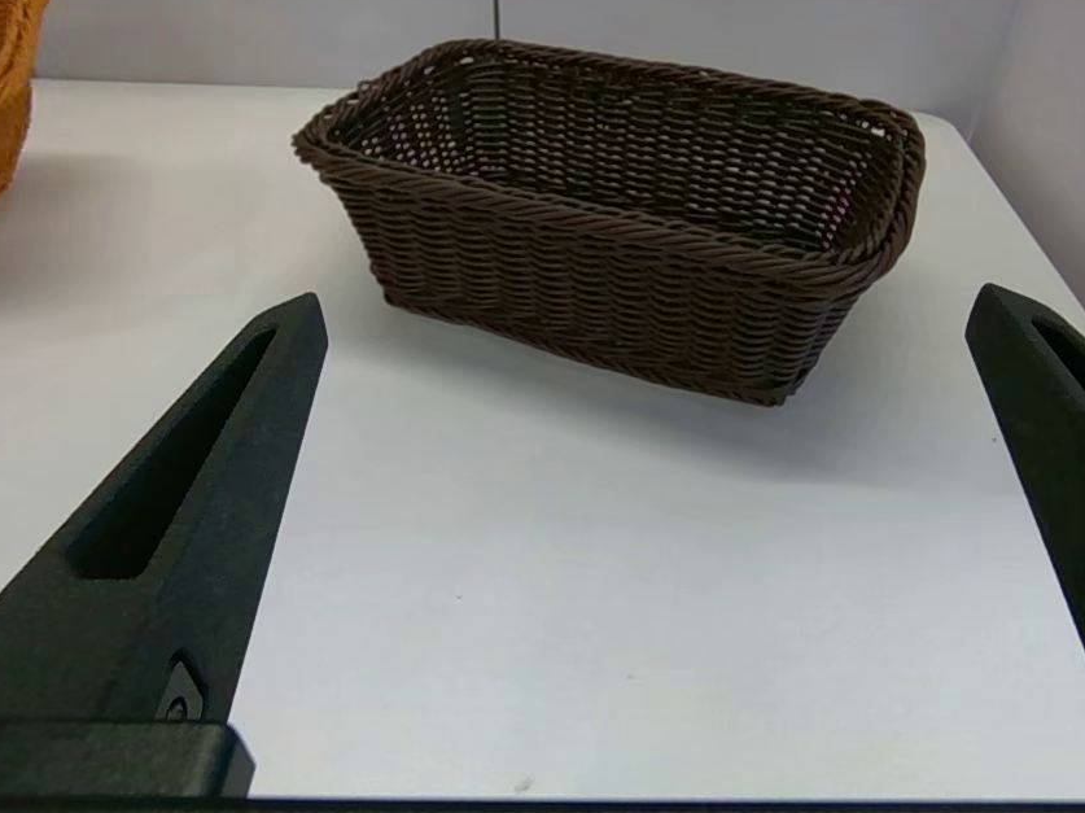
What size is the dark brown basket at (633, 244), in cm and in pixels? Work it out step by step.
Physical span: about 26.7 cm
Opposite edges: (296, 146), (890, 267)
Span in the image = sqrt((890 - 296)^2 + (267 - 146)^2) = 606 px
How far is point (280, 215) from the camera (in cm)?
52.5
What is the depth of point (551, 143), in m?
0.520
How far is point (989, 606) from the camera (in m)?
0.303
